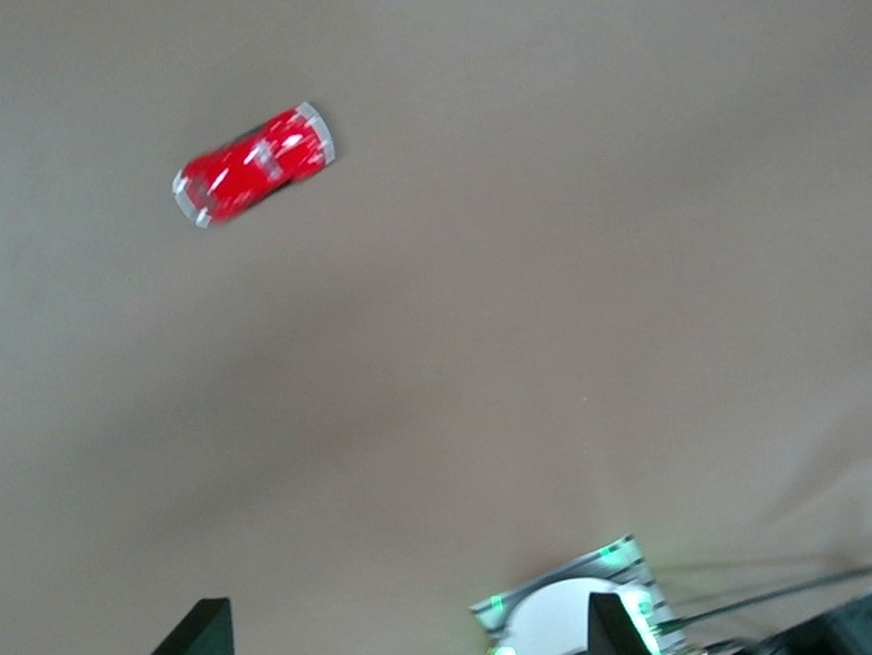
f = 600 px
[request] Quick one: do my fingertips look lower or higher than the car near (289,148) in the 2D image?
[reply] lower
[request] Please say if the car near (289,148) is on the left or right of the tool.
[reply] left
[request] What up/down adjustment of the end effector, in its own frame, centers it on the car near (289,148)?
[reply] 20.3 cm up
